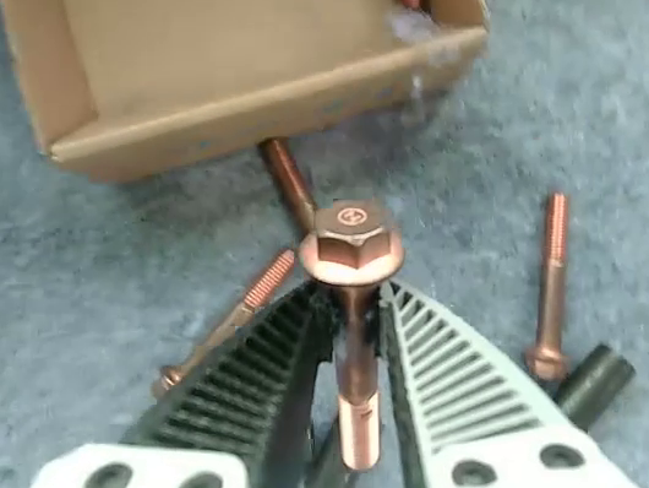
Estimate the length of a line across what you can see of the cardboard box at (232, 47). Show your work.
Real size ≈ 15.9 cm
Edge pixels: (10, 47), (483, 47)
Apparent size = 483 - 10 = 473 px
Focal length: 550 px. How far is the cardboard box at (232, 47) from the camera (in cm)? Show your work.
Depth = focal length × real size / apparent size = 550 × 15.9 / 473 = 18.5 cm
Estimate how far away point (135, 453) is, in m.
0.075
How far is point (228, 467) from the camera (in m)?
0.073
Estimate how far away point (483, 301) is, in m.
0.231
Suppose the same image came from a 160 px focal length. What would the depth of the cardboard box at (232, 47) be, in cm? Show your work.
Depth = focal length × real size / apparent size = 160 × 15.9 / 473 = 5.4 cm
